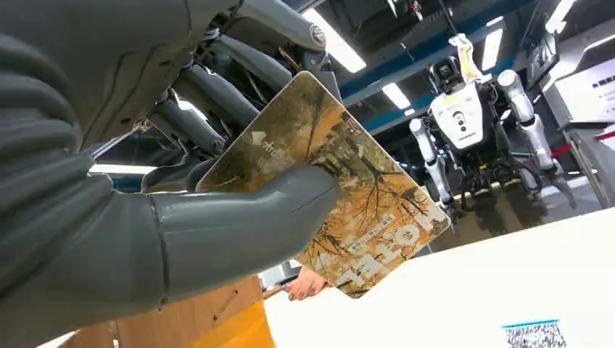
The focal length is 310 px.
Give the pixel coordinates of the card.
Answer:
(341, 196)

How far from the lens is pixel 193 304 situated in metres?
0.188
